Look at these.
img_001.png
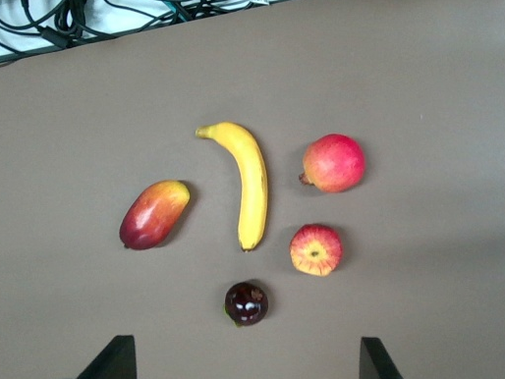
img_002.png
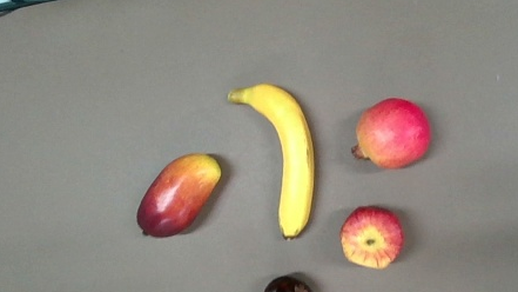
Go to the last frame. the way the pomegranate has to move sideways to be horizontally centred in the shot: left.
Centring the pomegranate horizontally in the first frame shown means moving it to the left.
